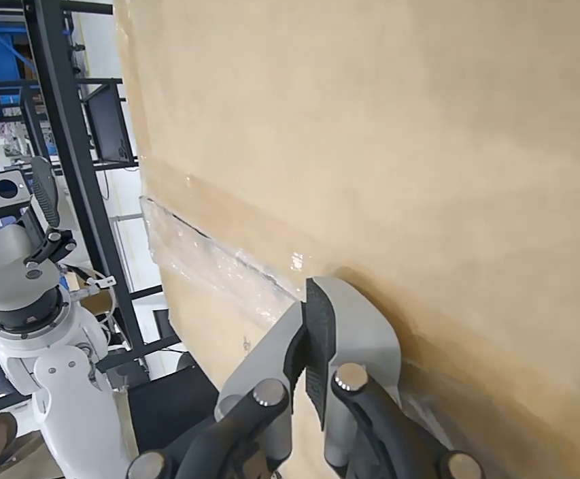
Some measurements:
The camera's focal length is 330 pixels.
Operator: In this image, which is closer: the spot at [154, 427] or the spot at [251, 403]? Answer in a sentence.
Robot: Comparing how far the spot at [154, 427] and the spot at [251, 403] are from the camera, the nearer is the spot at [251, 403].
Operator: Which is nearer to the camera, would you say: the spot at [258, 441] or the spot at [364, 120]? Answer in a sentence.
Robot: Of the spot at [364, 120] and the spot at [258, 441], the one nearer the lens is the spot at [258, 441].
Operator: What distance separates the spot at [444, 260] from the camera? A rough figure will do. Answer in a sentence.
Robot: The distance between the lens and the spot at [444, 260] is 84 mm.
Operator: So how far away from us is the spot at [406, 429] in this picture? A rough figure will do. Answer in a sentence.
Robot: The distance between the lens and the spot at [406, 429] is 65 mm.
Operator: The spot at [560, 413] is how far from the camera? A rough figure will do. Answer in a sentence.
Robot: The spot at [560, 413] appears at a camera distance of 66 mm.
